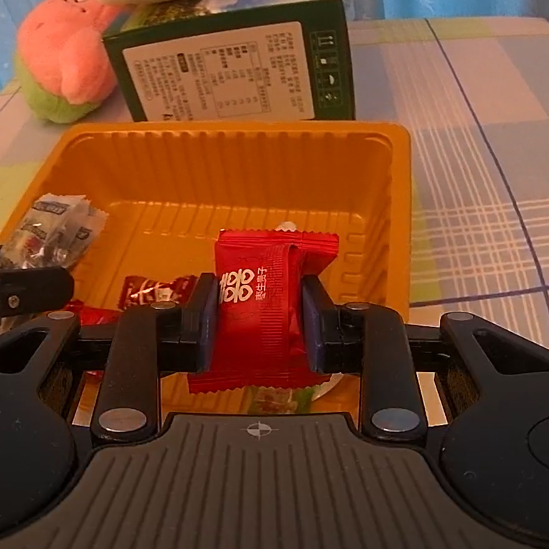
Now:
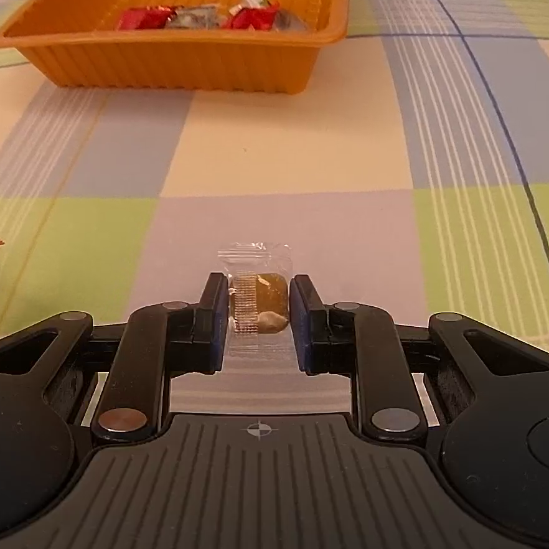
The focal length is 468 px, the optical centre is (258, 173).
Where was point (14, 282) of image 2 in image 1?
out of view
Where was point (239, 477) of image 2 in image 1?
on the gripper
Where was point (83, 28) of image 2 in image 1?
hidden
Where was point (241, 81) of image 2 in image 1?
hidden
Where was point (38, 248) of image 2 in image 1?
out of view
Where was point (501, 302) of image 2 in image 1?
out of view
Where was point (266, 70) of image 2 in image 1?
hidden
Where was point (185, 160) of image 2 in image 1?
hidden
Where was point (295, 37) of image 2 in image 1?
hidden
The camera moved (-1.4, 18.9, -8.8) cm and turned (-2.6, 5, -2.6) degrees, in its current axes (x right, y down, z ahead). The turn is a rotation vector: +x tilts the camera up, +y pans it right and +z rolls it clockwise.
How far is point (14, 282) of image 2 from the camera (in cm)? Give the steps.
Same point in image 1: out of view, so can't triangulate
Depth by eye: about 23.2 cm
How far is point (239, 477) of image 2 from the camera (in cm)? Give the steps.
Same point in image 1: it moves with the camera, so can't triangulate
Depth by eye: about 4.7 cm
